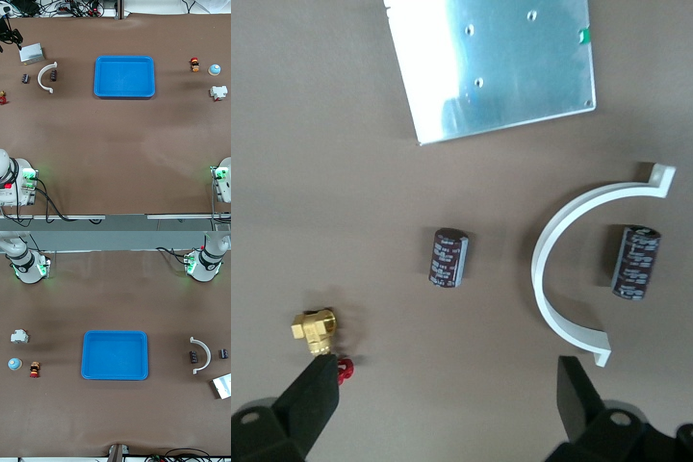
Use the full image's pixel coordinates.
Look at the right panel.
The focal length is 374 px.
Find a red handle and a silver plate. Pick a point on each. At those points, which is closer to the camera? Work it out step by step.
Red handle: pixel (346, 368), depth ≈ 37.9 cm
Silver plate: pixel (492, 63), depth ≈ 25.4 cm
Comparison: 25.4 < 37.9
Closer to the camera: silver plate
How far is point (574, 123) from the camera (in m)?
0.30
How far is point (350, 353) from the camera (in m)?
0.40
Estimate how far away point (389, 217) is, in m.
0.34
